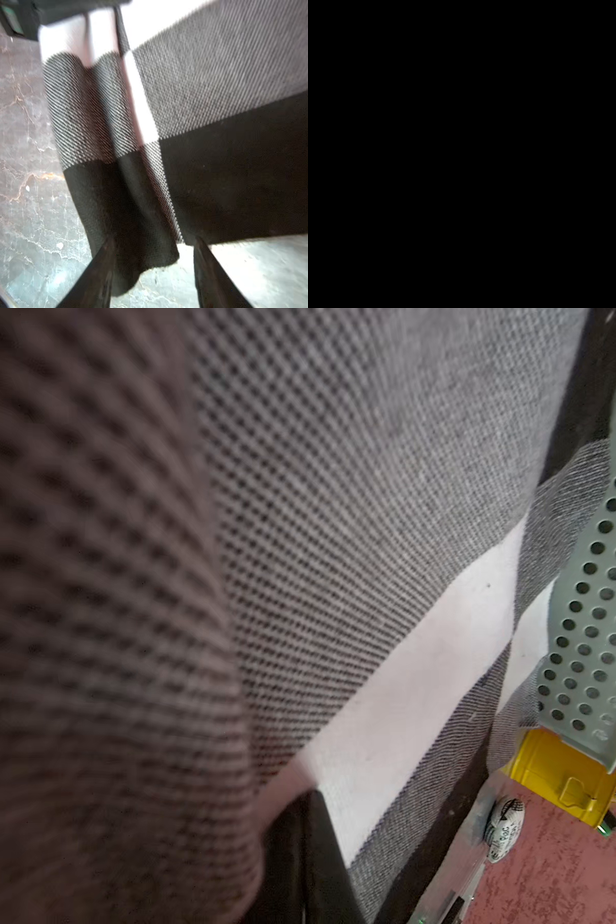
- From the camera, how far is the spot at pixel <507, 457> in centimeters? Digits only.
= 9.0
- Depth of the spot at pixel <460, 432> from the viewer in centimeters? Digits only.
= 7.3
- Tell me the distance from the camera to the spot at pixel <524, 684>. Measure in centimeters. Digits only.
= 26.6
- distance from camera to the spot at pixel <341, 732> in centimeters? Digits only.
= 9.5
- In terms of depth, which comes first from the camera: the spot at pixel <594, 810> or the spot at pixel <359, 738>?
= spot at pixel <359, 738>
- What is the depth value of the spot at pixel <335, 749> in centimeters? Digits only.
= 9.6
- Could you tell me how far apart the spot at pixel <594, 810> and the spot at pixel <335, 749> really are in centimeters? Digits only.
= 59.6
